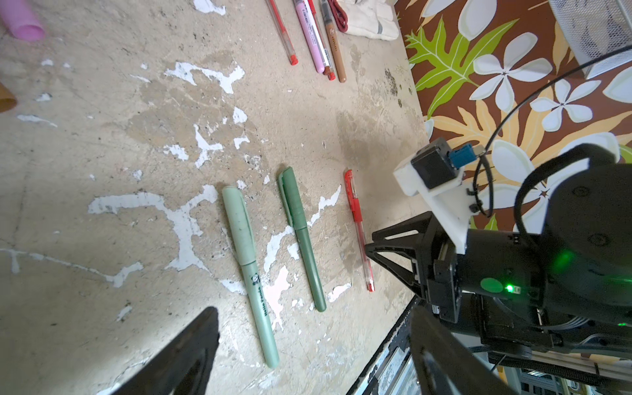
1. What is the true 3D distance from the spot at pixel column 138, row 275 to the capped pale green pen near column 248, row 267?
67 millimetres
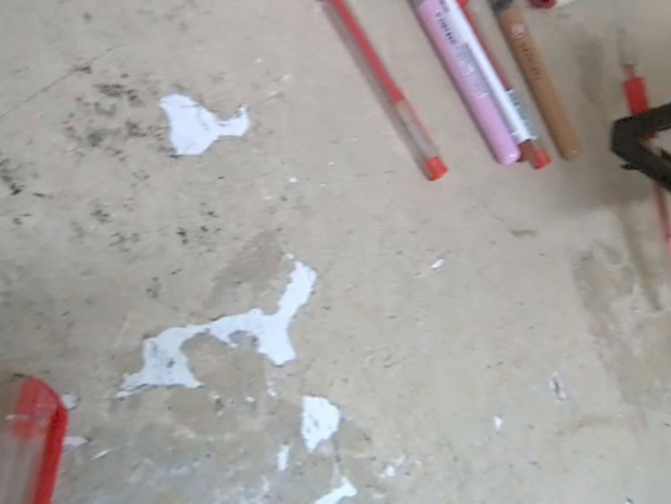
2. What is the true 3D distance from the spot at pixel column 211, row 262 to the red clip near column 25, row 500?
75 millimetres
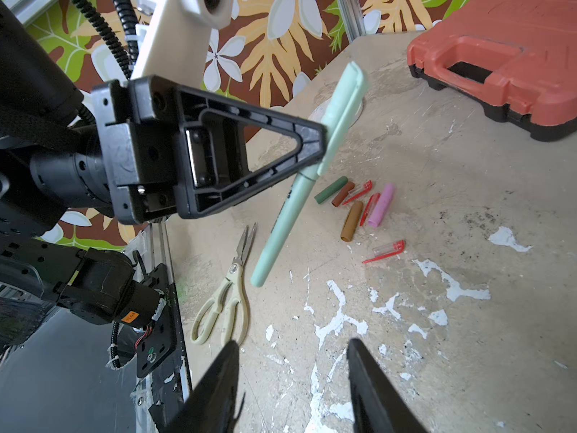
3. What is the true 3D distance from the scissors near column 236, row 276 to the pale green pen near column 282, row 224?
258 millimetres
